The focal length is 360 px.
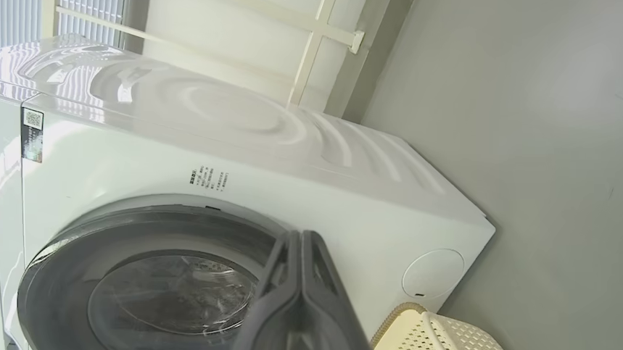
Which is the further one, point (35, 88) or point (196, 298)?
point (196, 298)

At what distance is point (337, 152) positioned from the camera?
583mm

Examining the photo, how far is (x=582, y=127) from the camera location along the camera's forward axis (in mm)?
486

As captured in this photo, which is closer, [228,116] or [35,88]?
[35,88]

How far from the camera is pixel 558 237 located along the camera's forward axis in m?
0.48

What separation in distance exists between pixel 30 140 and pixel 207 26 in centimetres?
79.1

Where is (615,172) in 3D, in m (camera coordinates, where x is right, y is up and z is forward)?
(0.359, 0.003, 0.430)

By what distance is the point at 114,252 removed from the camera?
17.31 inches

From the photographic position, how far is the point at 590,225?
44.3 centimetres

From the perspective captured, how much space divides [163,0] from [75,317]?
0.89 metres

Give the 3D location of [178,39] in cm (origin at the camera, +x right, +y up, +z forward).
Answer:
(-40.4, 41.3, 106.1)

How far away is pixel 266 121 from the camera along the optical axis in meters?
0.59

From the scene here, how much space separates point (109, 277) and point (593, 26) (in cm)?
75.9

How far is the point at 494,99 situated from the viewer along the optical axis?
661mm

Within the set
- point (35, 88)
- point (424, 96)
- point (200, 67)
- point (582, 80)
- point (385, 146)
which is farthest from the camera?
point (200, 67)

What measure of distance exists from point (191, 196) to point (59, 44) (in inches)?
15.07

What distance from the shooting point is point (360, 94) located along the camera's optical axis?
1.11 metres

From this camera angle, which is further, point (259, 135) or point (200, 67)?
point (200, 67)

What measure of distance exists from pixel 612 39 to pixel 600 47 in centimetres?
1.7

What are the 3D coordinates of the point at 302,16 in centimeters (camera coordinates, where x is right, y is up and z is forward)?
(-2.8, 46.6, 104.9)

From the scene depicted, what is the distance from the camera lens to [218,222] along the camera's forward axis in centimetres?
42.0

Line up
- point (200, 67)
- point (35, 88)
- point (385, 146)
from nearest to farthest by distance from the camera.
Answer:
point (35, 88) → point (385, 146) → point (200, 67)

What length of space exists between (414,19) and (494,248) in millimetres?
763
